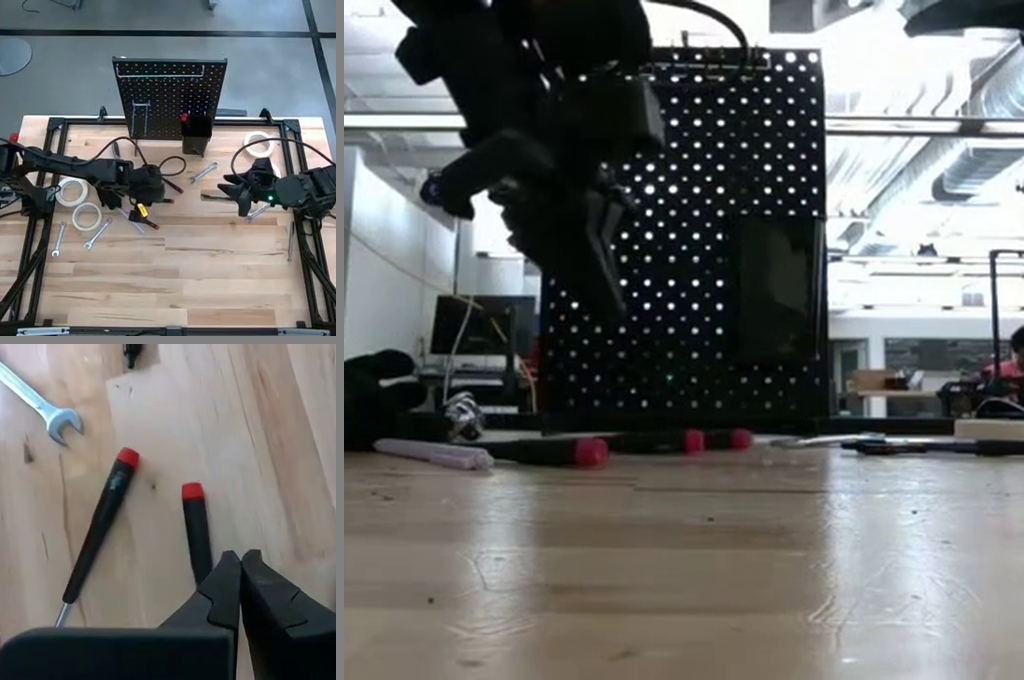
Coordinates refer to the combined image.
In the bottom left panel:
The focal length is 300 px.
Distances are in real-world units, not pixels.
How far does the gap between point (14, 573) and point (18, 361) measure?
0.549 feet

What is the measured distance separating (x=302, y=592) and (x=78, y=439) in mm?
205

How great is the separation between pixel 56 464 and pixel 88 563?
7.8 cm

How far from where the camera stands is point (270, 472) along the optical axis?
0.188m

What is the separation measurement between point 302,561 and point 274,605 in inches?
4.93

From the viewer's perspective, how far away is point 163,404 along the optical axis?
0.715 ft

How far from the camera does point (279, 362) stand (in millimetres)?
196

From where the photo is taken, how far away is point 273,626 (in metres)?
0.063

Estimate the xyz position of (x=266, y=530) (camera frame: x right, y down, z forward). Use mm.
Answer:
(62, 12, 184)

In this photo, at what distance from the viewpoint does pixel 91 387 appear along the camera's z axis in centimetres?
23.7

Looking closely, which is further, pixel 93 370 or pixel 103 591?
pixel 93 370

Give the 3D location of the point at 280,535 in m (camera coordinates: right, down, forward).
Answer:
(0.070, 0.014, 0.181)

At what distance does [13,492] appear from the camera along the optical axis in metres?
0.245

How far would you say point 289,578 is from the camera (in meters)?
0.176

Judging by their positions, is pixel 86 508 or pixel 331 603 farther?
pixel 86 508

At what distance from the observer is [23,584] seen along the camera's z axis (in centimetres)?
23.1

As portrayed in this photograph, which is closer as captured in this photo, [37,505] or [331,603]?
[331,603]

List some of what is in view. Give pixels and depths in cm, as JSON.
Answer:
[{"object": "silver wrench", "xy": [21, 390], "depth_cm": 25.2}]
